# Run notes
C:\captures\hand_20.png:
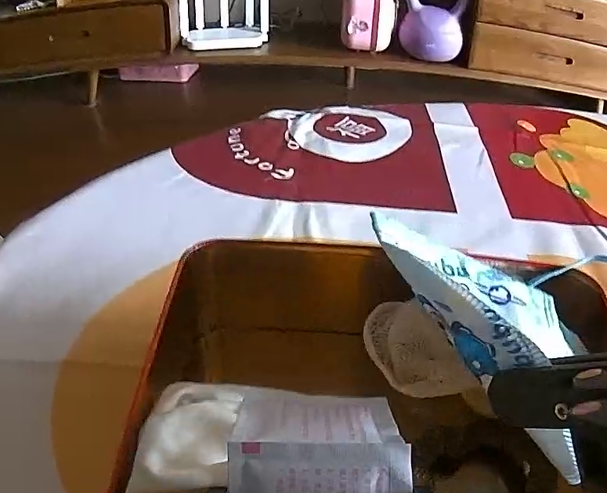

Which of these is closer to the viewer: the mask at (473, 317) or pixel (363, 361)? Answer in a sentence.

The mask at (473, 317) is closest.

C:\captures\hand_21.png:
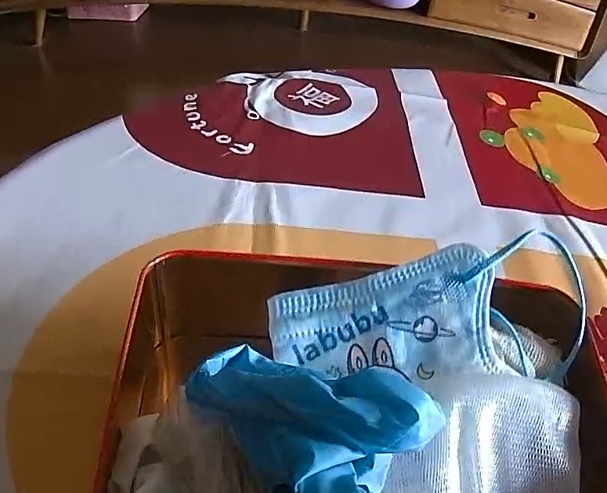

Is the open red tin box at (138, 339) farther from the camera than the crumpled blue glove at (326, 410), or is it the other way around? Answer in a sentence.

The open red tin box, it's more distant.

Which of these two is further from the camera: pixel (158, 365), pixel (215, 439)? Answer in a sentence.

Pixel (158, 365), it's more distant.

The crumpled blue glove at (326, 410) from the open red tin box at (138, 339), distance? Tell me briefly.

Approximately 95mm.

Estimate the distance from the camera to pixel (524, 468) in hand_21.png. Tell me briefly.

Approximately 175mm.

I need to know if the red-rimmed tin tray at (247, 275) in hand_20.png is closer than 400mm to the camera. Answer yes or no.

yes

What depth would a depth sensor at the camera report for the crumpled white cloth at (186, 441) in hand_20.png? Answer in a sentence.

That's 159mm.

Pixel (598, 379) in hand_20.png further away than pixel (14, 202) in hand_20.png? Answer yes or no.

no

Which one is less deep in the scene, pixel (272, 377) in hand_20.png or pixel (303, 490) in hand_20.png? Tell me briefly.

Pixel (303, 490) in hand_20.png, I think.

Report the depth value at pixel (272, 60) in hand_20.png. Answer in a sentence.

The camera is 1646mm from pixel (272, 60) in hand_20.png.

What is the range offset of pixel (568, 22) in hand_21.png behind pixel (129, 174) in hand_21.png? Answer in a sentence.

Depth difference is 1161mm.

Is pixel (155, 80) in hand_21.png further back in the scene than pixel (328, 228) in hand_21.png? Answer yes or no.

yes

